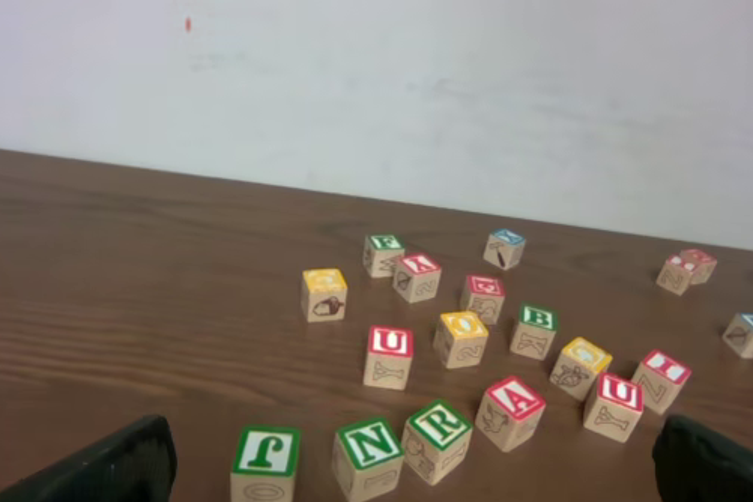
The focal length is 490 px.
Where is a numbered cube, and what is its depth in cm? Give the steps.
Pixel: (268, 451)
Edge pixels: (233, 466), (294, 473)
Apparent size = sqrt((294 - 233)^2 + (473 - 466)^2) = 61 px
True size: about 3.0 cm
Distance from the camera = focal length * true size / apparent size = 490 * 3.0 / 61 = 24.1 cm
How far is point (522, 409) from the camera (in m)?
0.302
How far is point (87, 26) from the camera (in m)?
0.502
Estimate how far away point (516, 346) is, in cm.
39.3
